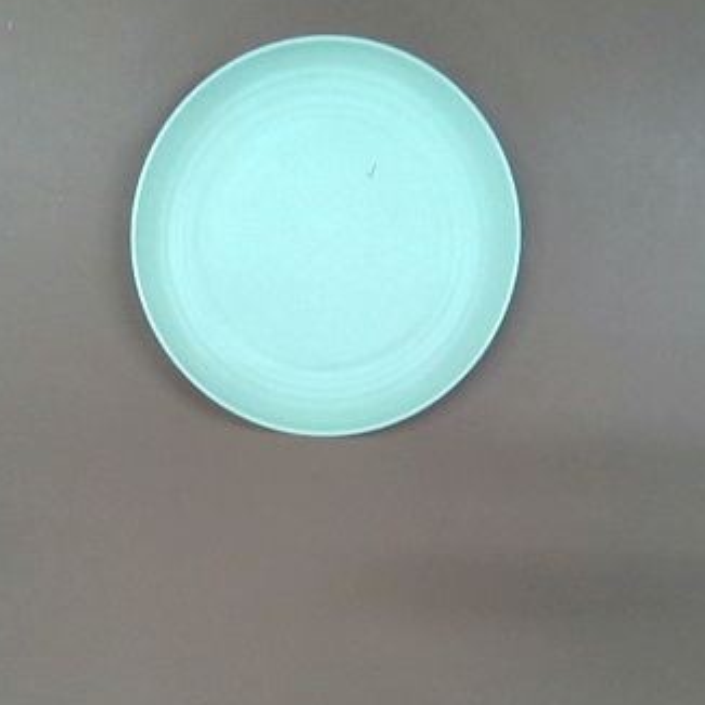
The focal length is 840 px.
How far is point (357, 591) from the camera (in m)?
0.560
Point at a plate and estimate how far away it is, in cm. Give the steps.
Position in the image: (325, 217)
Opposite edges: (326, 37), (326, 435)
Size in the image = 435 - 37 = 398 px
Physical size ≈ 22.8 cm
Distance from the camera = focal length × physical size / size in the image = 840 × 22.8 / 398 = 48.1 cm
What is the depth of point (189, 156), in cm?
48.5
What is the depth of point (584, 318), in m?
0.519
